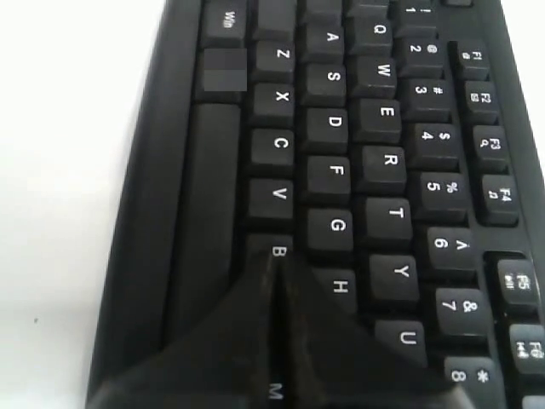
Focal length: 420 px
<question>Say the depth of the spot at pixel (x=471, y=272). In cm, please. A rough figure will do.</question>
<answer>13 cm</answer>
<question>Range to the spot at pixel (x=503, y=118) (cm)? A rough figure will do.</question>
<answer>16 cm</answer>
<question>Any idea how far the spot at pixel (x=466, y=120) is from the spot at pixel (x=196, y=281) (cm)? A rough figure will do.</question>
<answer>11 cm</answer>
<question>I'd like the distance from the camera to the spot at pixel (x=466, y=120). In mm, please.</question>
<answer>153 mm</answer>
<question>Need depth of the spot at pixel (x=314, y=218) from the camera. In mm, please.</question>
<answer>135 mm</answer>
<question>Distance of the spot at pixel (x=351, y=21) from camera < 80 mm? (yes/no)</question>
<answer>no</answer>
